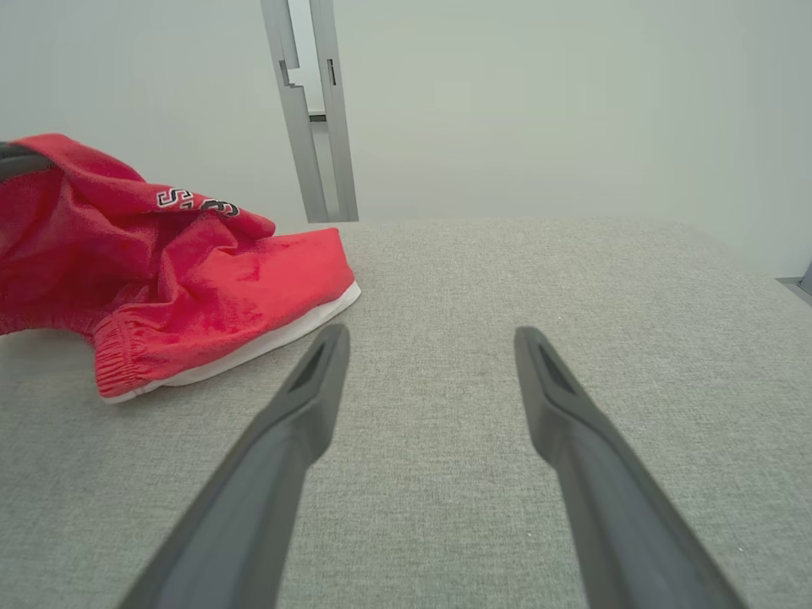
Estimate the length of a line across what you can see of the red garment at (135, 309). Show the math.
Real size ≈ 12.6 cm
Endpoints: (105, 399), (177, 188)
Apparent size = √((177 - 105)² + (399 - 188)²) = 223 px
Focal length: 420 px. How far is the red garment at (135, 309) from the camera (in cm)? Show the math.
Distance = focal length × real size / apparent size = 420 × 12.6 / 223 = 23.7 cm
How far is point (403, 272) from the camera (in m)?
0.34
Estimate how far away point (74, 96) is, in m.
0.64
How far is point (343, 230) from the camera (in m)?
0.43
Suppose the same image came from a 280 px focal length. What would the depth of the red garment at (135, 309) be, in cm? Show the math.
Distance = focal length × real size / apparent size = 280 × 12.6 / 223 = 15.8 cm
